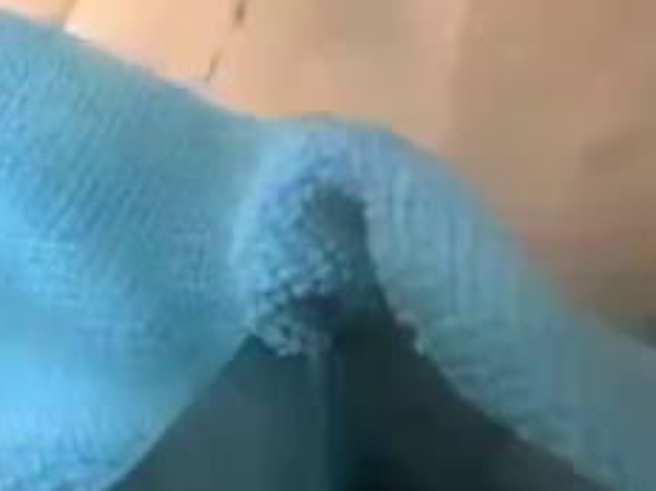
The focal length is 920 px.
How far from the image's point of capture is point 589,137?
12.3cm

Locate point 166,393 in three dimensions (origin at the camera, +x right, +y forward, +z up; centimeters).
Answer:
(-1.8, 10.3, -1.6)

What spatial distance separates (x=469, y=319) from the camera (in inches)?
3.60

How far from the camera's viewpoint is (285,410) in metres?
0.082

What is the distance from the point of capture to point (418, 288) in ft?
0.303

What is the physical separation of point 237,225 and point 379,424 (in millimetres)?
31

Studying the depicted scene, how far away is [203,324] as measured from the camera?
10.3 centimetres

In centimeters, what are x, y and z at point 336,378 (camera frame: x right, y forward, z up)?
(0.1, 9.1, -1.3)

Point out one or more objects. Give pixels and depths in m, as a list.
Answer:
- cloth (151,293): 0.103 m

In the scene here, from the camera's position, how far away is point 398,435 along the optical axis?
78mm

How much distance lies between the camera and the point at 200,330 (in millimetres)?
103

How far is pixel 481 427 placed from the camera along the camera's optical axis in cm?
8.0

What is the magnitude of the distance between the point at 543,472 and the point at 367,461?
1.6 cm
